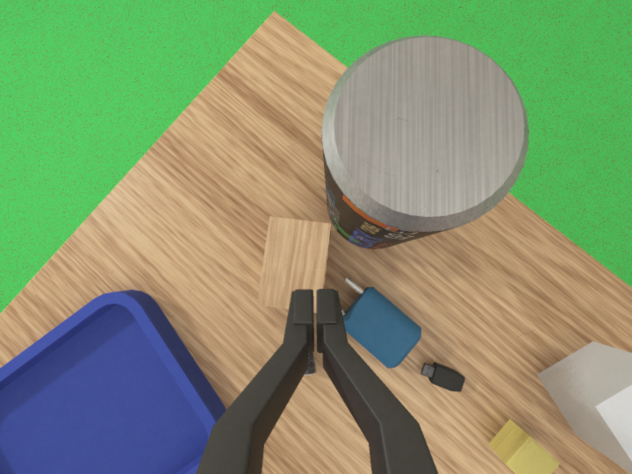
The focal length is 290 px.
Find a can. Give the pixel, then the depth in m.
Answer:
[420, 140], 0.090 m

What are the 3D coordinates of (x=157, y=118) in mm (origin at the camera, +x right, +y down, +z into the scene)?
(-610, -458, 1126)

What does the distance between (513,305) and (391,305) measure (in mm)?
88

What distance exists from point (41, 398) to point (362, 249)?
0.25 meters

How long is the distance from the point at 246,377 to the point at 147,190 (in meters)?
0.16

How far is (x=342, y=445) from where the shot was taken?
0.20 m

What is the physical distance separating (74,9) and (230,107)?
156.5cm

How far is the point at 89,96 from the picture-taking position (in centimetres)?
115.0

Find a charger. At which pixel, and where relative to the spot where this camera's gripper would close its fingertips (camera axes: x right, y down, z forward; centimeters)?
[380,326], offset (4.1, 2.8, 6.4)

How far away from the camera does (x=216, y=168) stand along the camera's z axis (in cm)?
22.1

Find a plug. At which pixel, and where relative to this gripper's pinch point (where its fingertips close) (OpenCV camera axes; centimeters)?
[443, 377], offset (8.4, 6.3, 7.2)

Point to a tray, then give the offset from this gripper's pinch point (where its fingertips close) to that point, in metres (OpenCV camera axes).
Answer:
(106, 396), offset (-0.148, 0.085, 0.088)

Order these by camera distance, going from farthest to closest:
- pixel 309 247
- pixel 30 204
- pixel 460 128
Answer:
pixel 30 204
pixel 309 247
pixel 460 128

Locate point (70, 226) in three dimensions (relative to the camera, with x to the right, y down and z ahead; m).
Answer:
(-0.927, -0.038, 1.105)

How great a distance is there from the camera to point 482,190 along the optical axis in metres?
0.09

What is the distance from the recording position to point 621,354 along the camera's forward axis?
174 mm

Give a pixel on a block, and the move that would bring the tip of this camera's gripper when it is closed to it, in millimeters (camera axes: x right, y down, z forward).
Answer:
[293, 260], offset (-13, -14, 59)

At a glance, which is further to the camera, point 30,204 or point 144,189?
point 30,204

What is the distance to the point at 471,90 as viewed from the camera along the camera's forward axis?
0.299 feet

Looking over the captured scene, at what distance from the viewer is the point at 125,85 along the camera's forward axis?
1.15 meters

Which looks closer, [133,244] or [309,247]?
[309,247]

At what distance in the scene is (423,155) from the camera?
9.0cm
